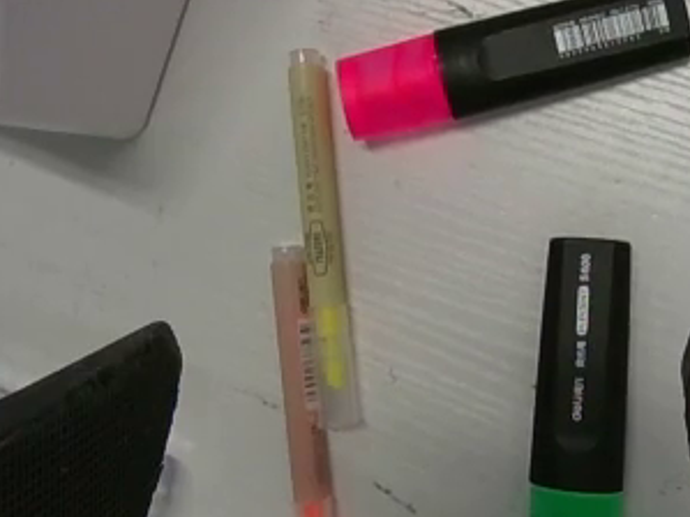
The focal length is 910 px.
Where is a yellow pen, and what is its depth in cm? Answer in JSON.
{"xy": [319, 234], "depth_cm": 28.3}
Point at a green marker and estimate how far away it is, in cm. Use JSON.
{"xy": [578, 414], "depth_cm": 26.0}
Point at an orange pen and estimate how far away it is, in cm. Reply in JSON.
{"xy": [305, 476], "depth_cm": 28.6}
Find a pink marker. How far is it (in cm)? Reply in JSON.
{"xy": [513, 56], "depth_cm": 26.2}
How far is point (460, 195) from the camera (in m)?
0.281
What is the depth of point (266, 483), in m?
0.296
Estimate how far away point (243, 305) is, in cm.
29.7
